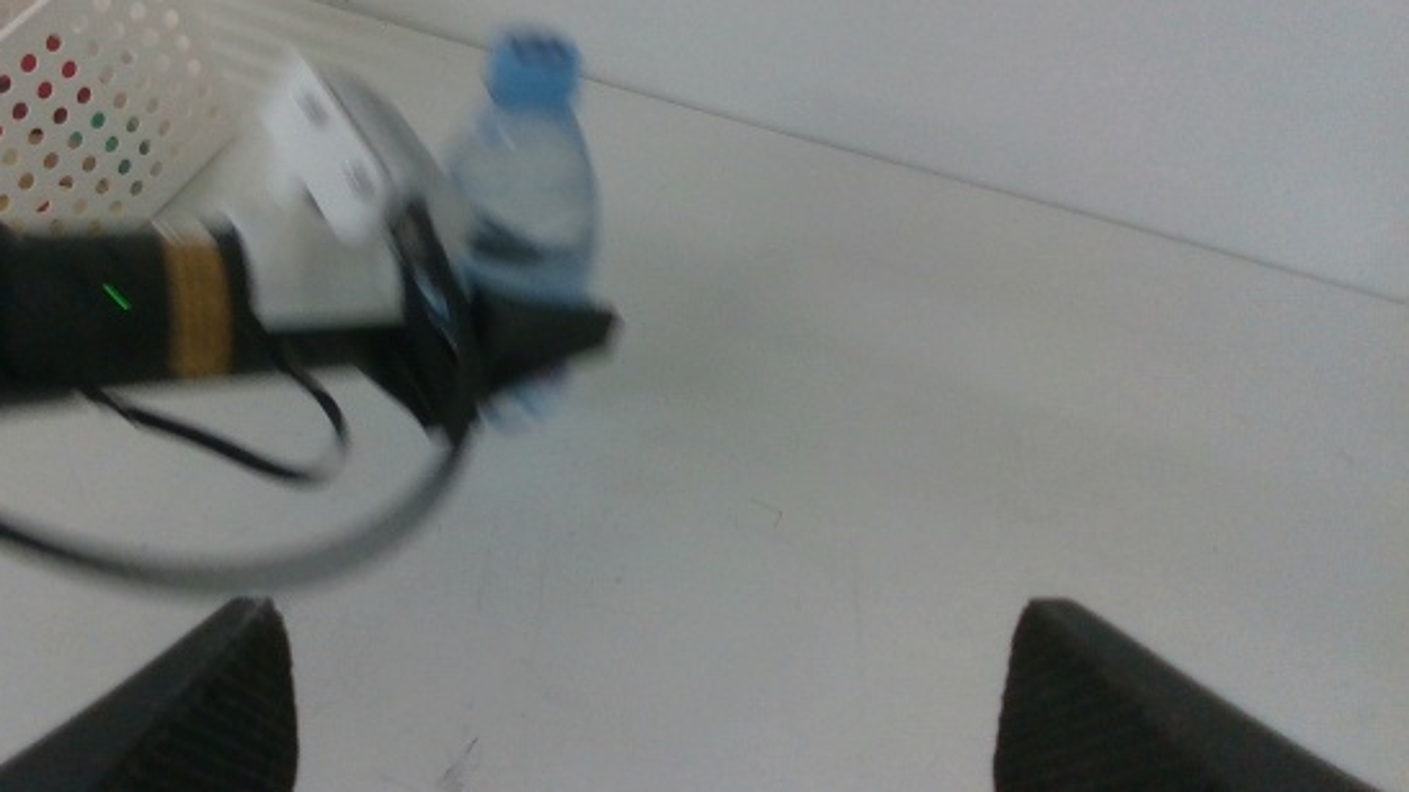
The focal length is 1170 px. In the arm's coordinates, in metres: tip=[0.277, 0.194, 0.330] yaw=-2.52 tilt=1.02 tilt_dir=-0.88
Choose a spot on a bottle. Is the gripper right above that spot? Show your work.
Bottle: pixel (527, 184)
Spot straight below the gripper: below the image
Error right in the image: about -0.046 m
Error up in the image: about 0.254 m
Image right, in the arm's axes = (cos(yaw), sin(yaw)) = (cos(-2.52), sin(-2.52)) = (-0.813, -0.582)
Image up, in the arm's axes = (-sin(yaw), cos(yaw)) = (0.582, -0.813)
Move = error right * image right + error up * image up = -0.046 * (-0.813, -0.582) + 0.254 * (0.582, -0.813) = (0.185, -0.180) m
Goal = tip + move = (0.277, 0.194) + (0.185, -0.180) = (0.462, 0.014) m
Distance to move = sqrt(0.185^2 + (-0.180)^2) = 0.258 m
Lined up (within 0.02 m)? 0.258 >= 0.02, so no
